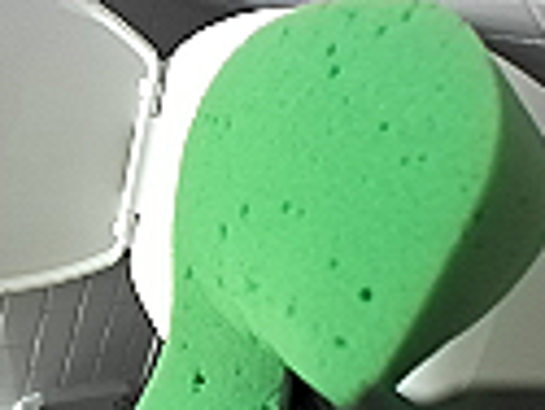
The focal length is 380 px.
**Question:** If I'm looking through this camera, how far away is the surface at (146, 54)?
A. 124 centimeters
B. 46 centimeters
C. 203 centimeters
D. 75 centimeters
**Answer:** B. 46 centimeters

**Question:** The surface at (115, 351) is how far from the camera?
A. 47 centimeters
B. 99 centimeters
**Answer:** B. 99 centimeters

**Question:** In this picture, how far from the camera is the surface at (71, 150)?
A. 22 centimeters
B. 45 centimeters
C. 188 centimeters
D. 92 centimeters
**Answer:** B. 45 centimeters

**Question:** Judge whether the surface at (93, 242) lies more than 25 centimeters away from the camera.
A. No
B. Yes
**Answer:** B. Yes

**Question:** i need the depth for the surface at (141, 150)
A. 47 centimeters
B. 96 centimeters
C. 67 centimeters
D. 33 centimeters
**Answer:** A. 47 centimeters

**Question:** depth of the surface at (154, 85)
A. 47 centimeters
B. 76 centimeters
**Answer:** A. 47 centimeters

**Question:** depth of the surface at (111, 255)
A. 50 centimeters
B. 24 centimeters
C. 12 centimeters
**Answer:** A. 50 centimeters

